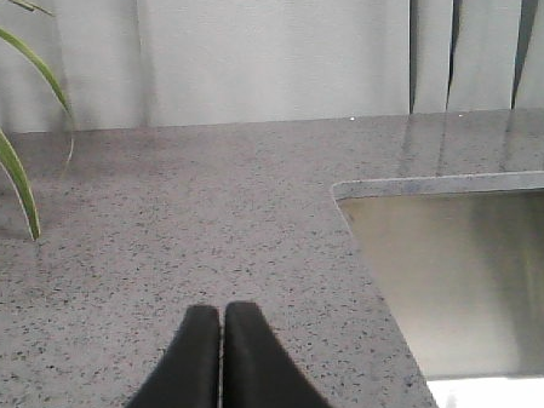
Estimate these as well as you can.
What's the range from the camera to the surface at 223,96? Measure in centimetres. 64.4
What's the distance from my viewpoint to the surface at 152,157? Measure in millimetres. 561
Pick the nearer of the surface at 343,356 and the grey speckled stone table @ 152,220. surface at 343,356
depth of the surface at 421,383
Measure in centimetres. 28.4
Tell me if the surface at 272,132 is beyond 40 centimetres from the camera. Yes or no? yes
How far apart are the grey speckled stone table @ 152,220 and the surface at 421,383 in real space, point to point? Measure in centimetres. 22.9
